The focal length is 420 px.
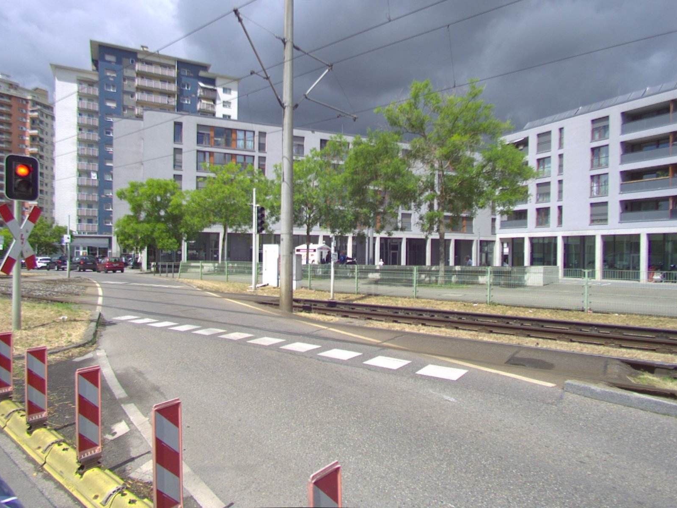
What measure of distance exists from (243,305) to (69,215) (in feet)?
258

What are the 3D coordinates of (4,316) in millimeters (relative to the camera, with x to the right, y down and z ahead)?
(-7804, 1435, 9358)

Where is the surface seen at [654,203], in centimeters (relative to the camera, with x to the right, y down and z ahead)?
(3018, -470, 4273)

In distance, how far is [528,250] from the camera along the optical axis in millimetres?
51176

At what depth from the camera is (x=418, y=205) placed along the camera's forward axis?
825 inches

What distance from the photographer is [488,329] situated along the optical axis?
9249mm

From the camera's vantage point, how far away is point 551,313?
11.9 meters

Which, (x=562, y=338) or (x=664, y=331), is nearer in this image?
(x=562, y=338)

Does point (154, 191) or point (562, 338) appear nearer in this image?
point (562, 338)

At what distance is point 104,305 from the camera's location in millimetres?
12586

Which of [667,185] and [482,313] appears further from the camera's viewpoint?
[667,185]

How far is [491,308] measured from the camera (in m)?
13.0

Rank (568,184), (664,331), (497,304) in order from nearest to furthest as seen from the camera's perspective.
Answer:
1. (664,331)
2. (497,304)
3. (568,184)

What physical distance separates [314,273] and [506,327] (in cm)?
896

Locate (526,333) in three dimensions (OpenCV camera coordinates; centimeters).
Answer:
(376, 156, 880)

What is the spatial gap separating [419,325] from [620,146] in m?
43.4

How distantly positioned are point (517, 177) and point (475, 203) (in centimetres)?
193

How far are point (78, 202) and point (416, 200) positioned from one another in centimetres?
7551

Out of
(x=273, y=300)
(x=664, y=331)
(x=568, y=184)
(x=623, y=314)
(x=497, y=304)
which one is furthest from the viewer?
(x=568, y=184)

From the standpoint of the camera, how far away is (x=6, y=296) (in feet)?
51.0

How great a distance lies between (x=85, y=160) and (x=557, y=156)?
3047 inches

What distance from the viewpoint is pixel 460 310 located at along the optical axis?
42.0ft

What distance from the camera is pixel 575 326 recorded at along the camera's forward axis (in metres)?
9.70
